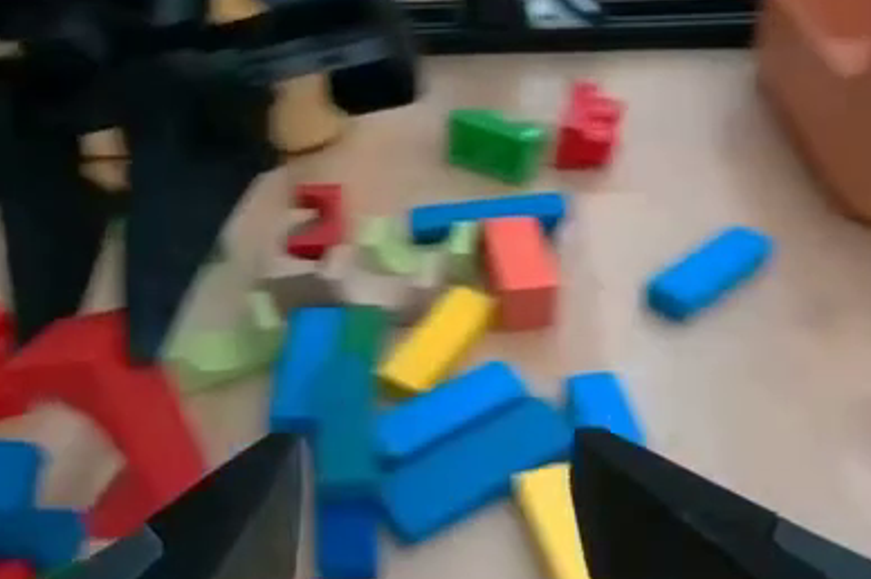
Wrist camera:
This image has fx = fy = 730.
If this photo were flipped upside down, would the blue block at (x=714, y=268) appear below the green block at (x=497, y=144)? No
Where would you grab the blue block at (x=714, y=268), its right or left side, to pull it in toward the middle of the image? Left
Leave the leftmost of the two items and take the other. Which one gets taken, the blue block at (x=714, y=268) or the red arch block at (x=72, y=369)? The blue block
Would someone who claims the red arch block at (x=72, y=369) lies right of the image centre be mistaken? Yes
